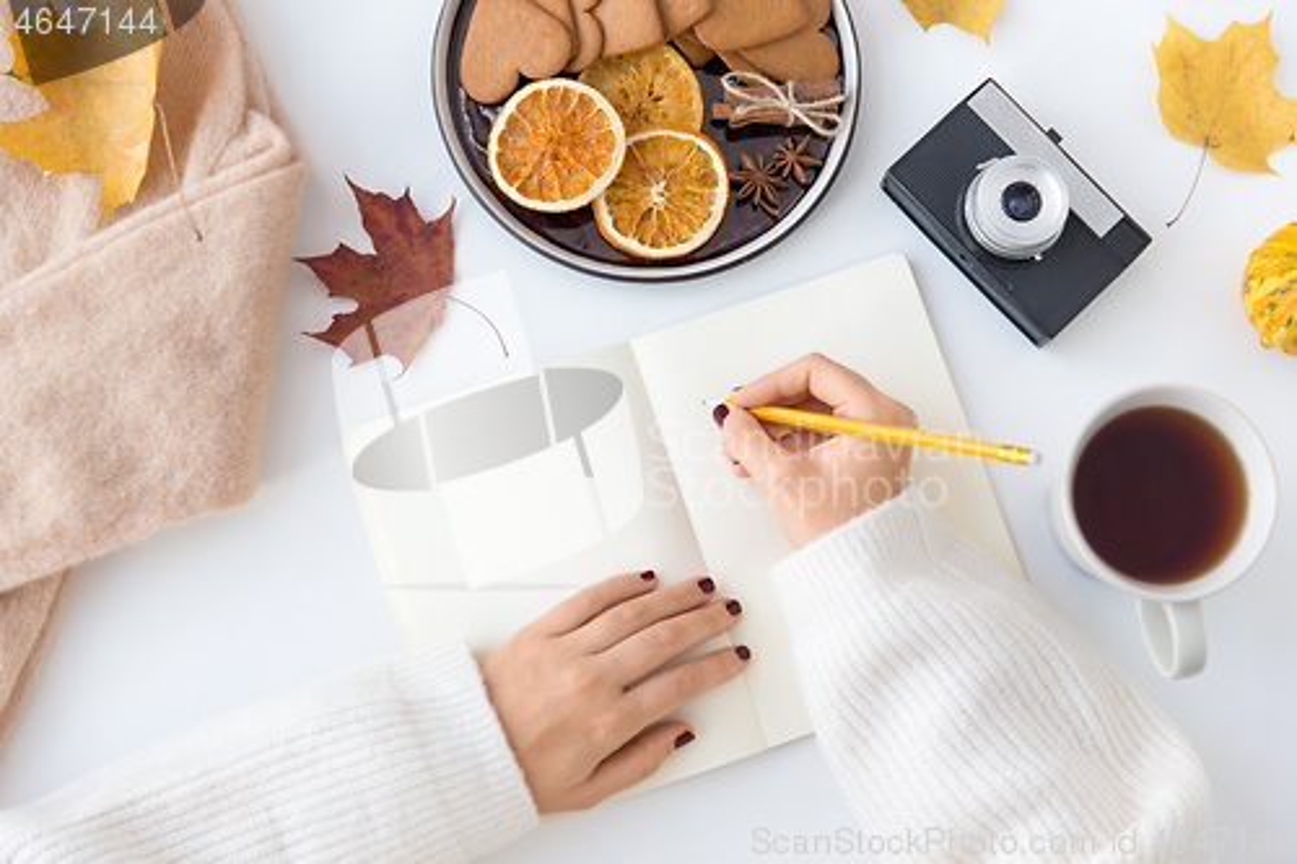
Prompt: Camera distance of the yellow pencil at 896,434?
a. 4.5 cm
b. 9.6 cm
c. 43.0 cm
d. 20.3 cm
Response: c

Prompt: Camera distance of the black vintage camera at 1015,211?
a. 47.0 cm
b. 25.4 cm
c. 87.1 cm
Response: a

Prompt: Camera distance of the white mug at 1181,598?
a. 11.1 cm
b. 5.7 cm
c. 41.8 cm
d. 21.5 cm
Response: c

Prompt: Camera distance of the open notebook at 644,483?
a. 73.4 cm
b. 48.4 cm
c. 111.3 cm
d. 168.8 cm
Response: b

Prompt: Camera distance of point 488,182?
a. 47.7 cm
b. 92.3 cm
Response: a

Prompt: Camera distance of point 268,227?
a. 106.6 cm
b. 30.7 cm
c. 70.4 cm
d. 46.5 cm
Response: d

